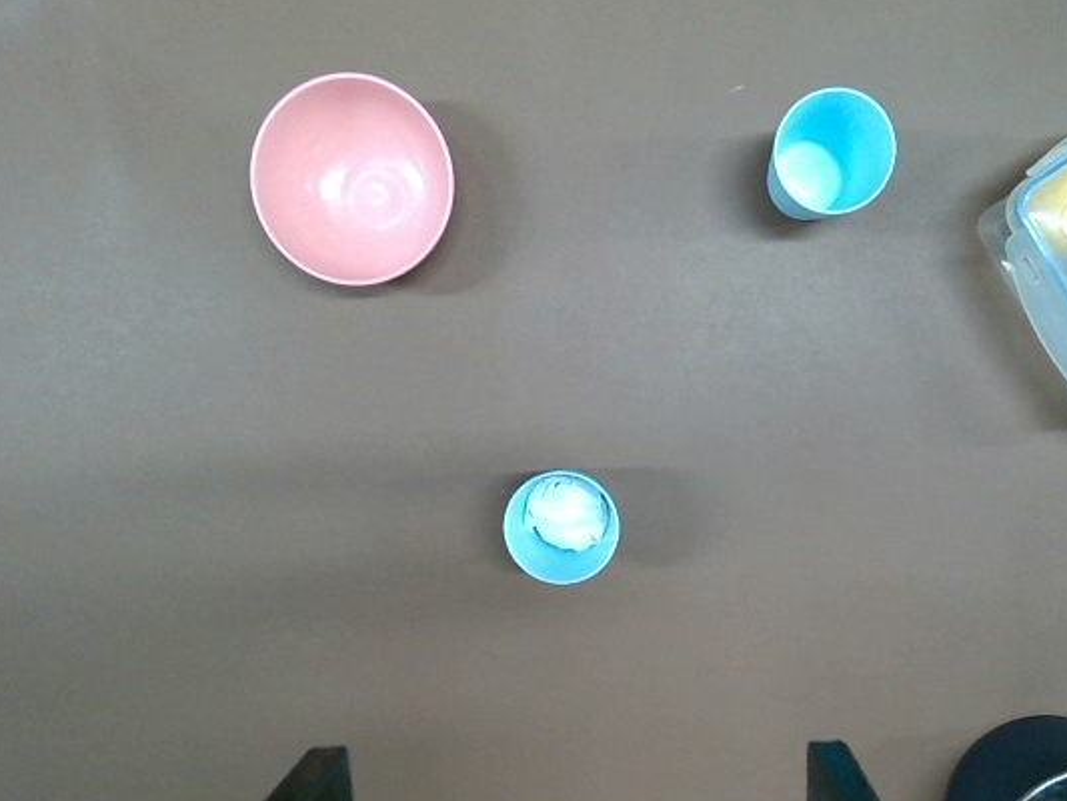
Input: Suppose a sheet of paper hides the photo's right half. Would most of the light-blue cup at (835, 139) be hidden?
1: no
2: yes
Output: 2
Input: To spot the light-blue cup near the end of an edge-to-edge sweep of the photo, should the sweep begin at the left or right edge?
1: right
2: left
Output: 2
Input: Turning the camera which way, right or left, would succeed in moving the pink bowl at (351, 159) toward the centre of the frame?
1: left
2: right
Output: 1
